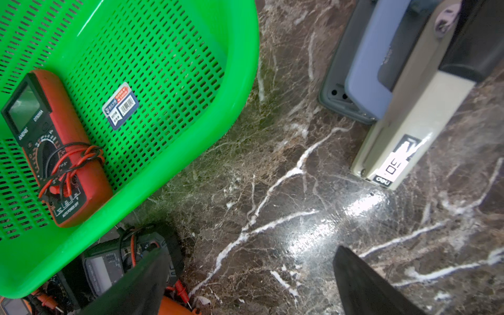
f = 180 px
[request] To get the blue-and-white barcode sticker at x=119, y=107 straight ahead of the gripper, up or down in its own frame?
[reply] Go up.
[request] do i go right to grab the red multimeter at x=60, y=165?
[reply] no
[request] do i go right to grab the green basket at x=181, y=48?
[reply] no
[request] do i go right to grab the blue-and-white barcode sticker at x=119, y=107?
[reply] no
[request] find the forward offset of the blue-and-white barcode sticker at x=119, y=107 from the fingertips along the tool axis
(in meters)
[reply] 0.168 m in the pointing direction.
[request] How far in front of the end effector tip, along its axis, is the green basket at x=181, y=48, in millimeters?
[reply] It's 170 mm.
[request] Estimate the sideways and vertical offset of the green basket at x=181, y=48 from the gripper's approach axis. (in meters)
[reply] You'd move 0.081 m left and 0.102 m up.
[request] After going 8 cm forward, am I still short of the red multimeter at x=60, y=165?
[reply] yes
